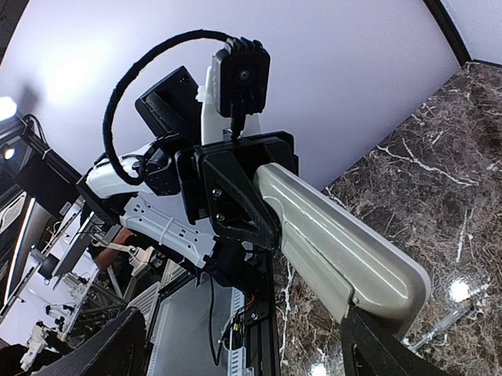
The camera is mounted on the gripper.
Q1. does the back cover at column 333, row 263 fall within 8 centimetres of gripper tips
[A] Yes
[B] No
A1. A

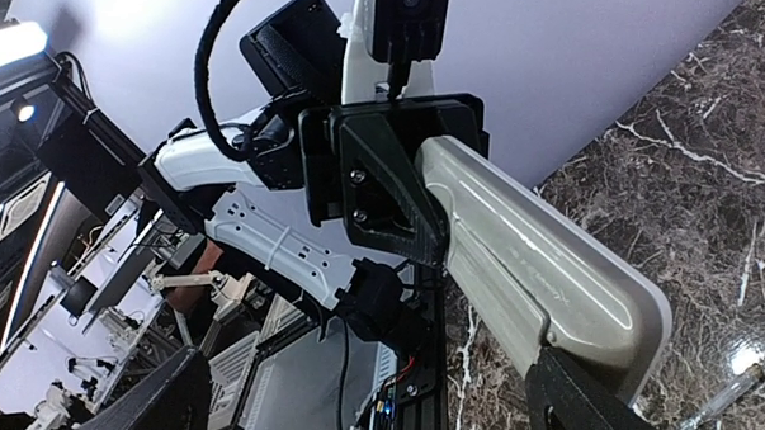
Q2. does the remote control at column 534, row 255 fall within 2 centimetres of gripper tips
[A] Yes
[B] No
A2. B

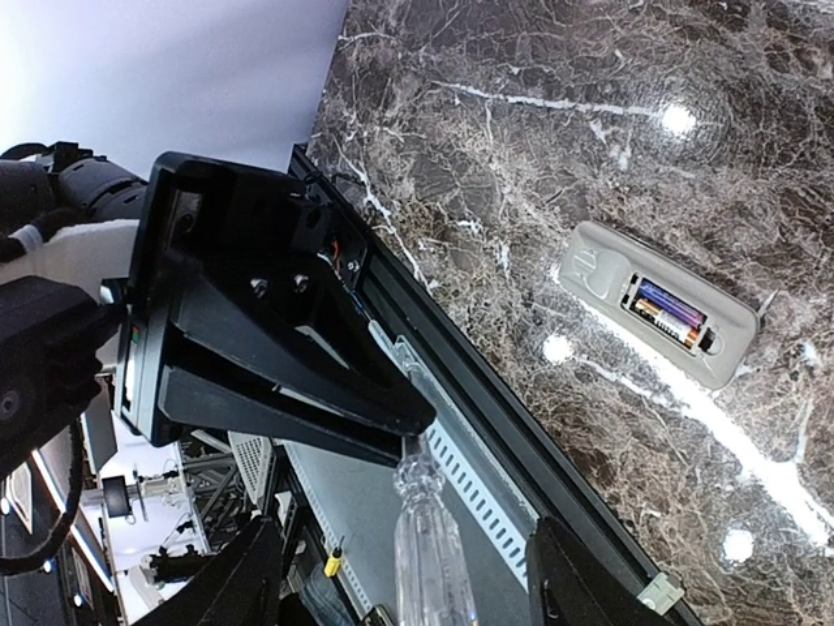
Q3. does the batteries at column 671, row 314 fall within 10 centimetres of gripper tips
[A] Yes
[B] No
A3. B

